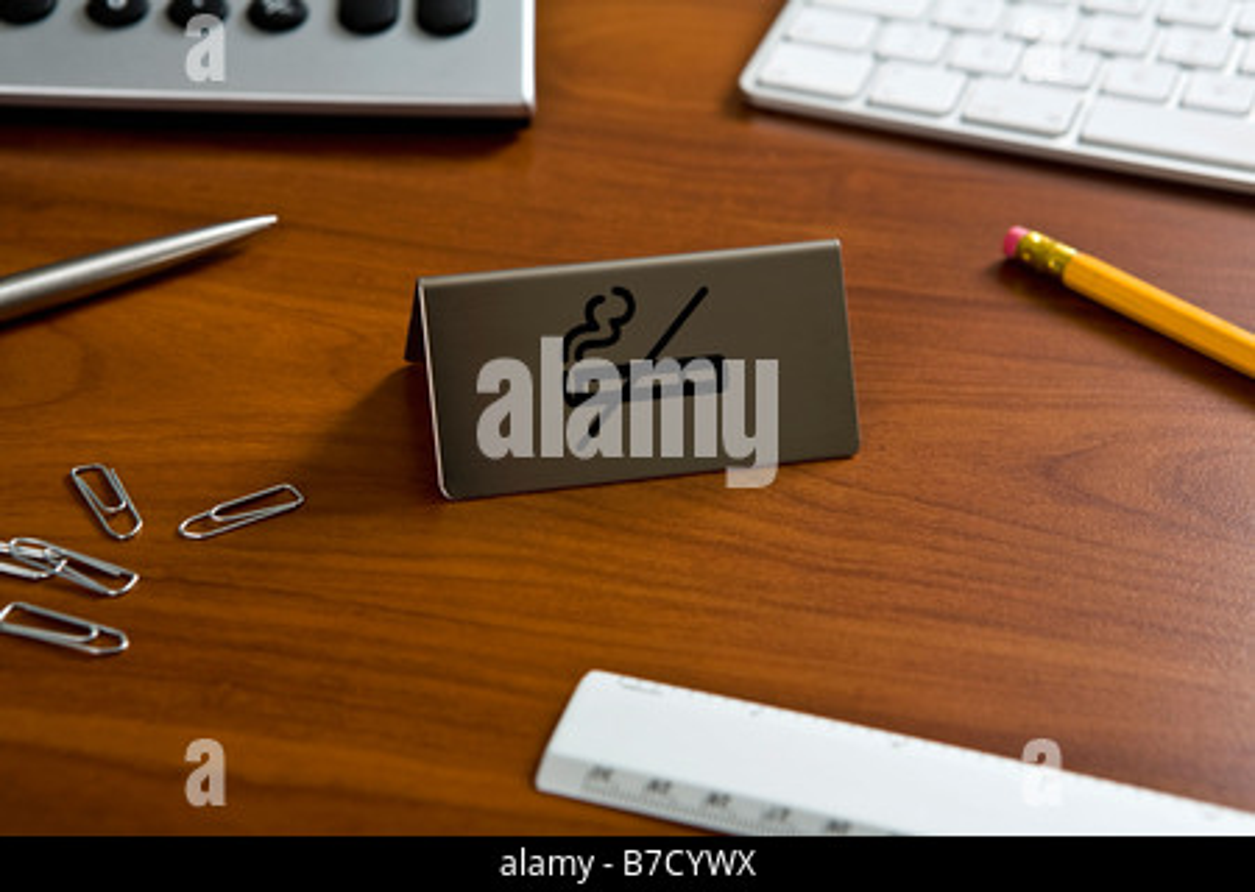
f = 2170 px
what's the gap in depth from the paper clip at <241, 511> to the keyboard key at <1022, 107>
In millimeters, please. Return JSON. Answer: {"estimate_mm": 77}
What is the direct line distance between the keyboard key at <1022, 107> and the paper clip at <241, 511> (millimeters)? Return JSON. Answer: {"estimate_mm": 186}
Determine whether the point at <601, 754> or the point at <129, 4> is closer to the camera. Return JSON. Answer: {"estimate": "point at <601, 754>"}
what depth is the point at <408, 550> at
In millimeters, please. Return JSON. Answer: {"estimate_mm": 368}
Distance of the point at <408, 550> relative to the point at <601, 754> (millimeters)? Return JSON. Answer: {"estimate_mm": 56}
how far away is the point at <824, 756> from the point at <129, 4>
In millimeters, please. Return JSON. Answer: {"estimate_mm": 226}
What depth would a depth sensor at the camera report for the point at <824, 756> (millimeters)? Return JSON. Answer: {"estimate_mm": 335}
